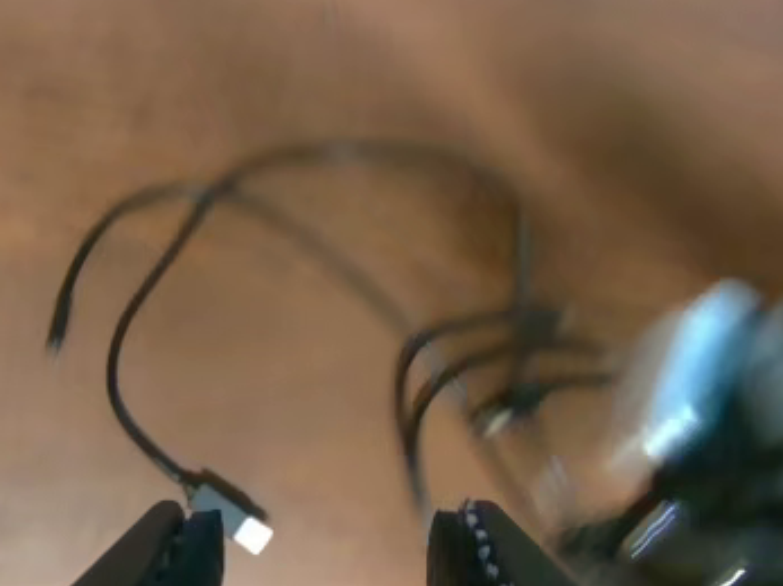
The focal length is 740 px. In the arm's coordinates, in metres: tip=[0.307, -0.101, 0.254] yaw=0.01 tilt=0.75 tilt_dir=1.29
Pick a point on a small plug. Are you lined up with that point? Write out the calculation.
Small plug: at (240, 517)
Where the gripper would land if lowered straight down: (175, 494)
Error right in the image ≈ 0.031 m
Error up in the image ≈ -0.010 m
Image right, in the arm's axes = (cos(yaw), sin(yaw)) = (cos(0.01), sin(0.01)) = (1.000, 0.010)
Image up, in the arm's axes = (-sin(yaw), cos(yaw)) = (-0.010, 1.000)
Move = error right · image right + error up · image up = 0.031 · (1.000, 0.010) + (-0.010) · (-0.010, 1.000) = (0.031, -0.010) m
Goal = tip + move = (0.307, -0.101) + (0.031, -0.010) = (0.338, -0.111) m
Length of the move = √(0.031² + (-0.010)²) = 0.033 m
Lined up (within 0.02 m)? 0.033 ≥ 0.02, so no
